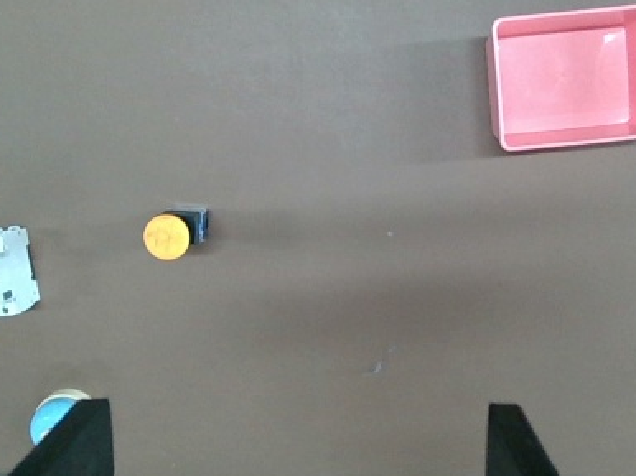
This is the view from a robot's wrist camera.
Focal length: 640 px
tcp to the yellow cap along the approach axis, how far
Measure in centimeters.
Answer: 38.5 cm.
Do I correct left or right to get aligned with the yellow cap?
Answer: Left.
